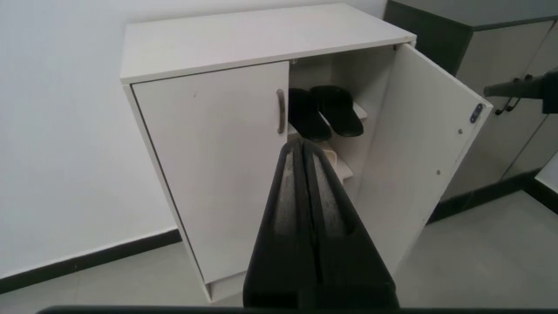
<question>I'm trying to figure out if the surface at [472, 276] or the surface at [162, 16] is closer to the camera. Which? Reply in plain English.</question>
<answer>Going with the surface at [162, 16].</answer>
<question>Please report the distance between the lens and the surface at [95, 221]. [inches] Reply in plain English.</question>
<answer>40.7 in.</answer>
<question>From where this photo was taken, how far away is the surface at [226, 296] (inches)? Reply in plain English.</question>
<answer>It's 41.9 in away.</answer>
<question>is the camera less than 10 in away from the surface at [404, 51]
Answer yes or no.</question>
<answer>No</answer>
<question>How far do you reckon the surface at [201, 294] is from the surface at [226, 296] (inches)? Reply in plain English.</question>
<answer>About 4.0 in apart.</answer>
